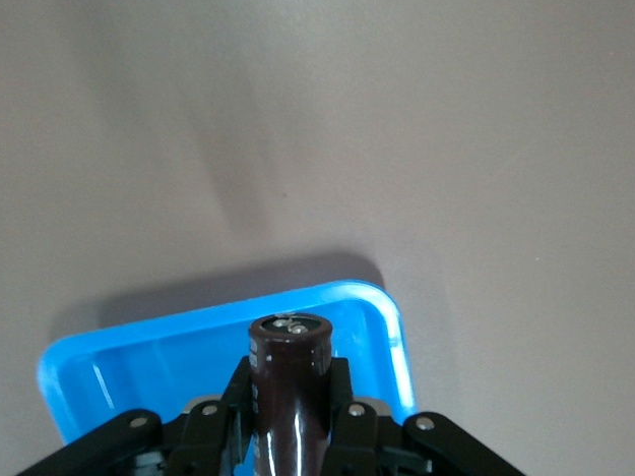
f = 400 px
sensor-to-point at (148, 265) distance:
0.291 m
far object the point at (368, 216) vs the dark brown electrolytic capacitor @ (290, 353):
the point at (368, 216)
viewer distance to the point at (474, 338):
0.311 m
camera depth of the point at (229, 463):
0.104 m
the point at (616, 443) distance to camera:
0.341 m
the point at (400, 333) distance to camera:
0.273 m
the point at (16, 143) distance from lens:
0.267 m
